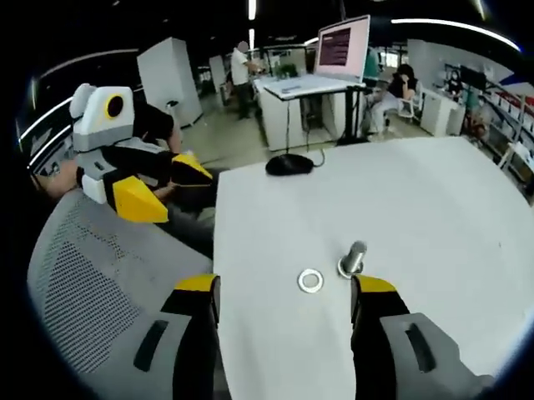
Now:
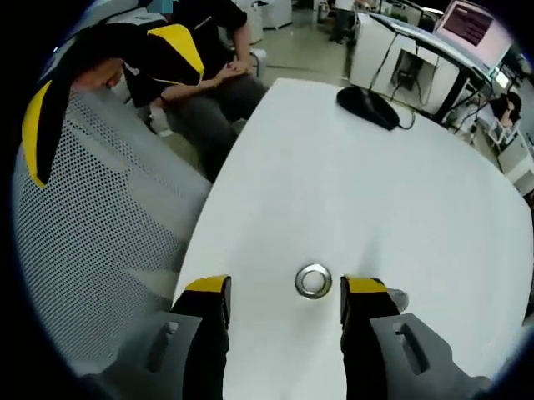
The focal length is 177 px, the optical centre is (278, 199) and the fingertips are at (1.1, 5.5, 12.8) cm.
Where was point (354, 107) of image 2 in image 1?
[279, 171]
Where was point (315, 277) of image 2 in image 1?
[311, 277]
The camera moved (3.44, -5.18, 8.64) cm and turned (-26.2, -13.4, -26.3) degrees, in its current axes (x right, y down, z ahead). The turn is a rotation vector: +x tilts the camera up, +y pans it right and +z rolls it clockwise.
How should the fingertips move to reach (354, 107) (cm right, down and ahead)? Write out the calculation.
Match in image 1: (279, 171)
Lens distortion: too large to triangulate
Depth by eye ≈ 23.6 cm
Right of the camera ≈ 12.0 cm
Down from the camera ≈ -14.8 cm
Offset = (right, down, depth) - fingertips = (12.0, -14.8, 23.6) - (1.1, 5.5, 12.8) = (10.9, -20.3, 10.8) cm
Would the fingertips close on that exact spot? no
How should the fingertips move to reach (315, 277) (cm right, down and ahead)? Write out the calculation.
Match in image 1: (311, 277)
Lens distortion: small
Corrected for the turn = (311, 277) rotated by (26.2, 13.4, 26.3) degrees = (331, 211)
Parallax in y = 211 - 277 = -66 px
Pixels from centre = 211 - 199 = 12 px
Depth = (focal length · move down - pixels from centre · move ahead) / parallax = (177 · (-5.18) - 12 · 8.64) / (-66) = (-916.86 - 103.68) / (-66) = -1020.54 / (-66) = 15.5 cm
Right of the camera ≈ 3.6 cm
Down from the camera ≈ 7.5 cm
Offset = (right, down, depth) - fingertips = (3.6, 7.5, 15.5) - (1.1, 5.5, 12.8) = (2.5, 2.0, 2.7) cm
Would the fingertips close on that exact spot? no
